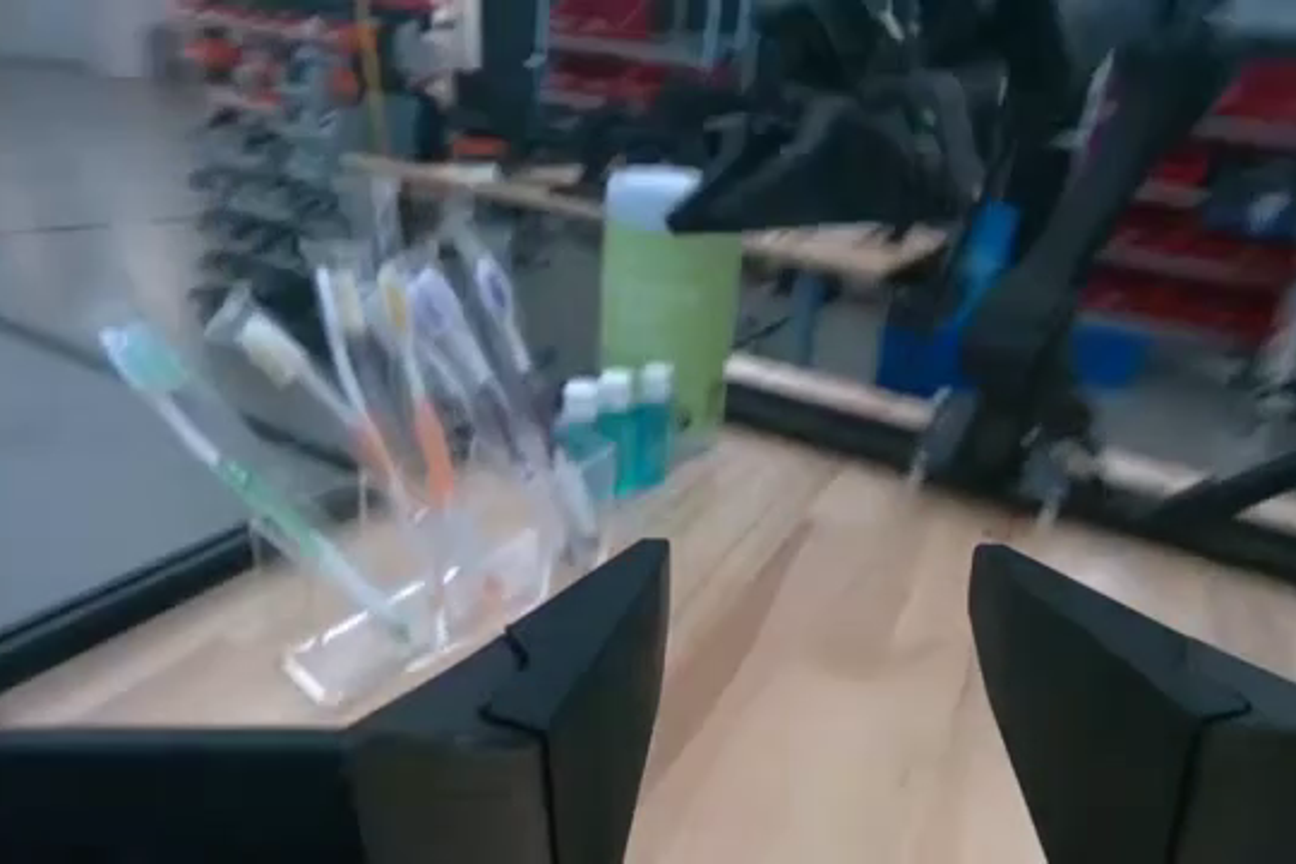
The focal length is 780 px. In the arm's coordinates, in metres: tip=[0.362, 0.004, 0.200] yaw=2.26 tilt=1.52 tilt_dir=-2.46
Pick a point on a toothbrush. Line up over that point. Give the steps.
Toothbrush: pixel (142, 356)
Where the gripper would land: below the picture
Offset right in the picture: about -0.252 m
Offset up in the picture: about 0.212 m
Picture right, in the arm's axes = (cos(yaw), sin(yaw)) = (cos(2.26), sin(2.26)) = (-0.636, 0.772)
Picture up, in the arm's axes = (-sin(yaw), cos(yaw)) = (-0.772, -0.636)
Move = offset right * picture right + offset up * picture up = -0.252 * (-0.636, 0.772) + 0.212 * (-0.772, -0.636) = (-0.003, -0.329) m
New position = tip + move = (0.362, 0.004) + (-0.003, -0.329) = (0.359, -0.325) m
Length of the move = sqrt((-0.003)^2 + (-0.329)^2) = 0.329 m
Lined up before moving (within 0.02 m)? 0.329 >= 0.02, so no
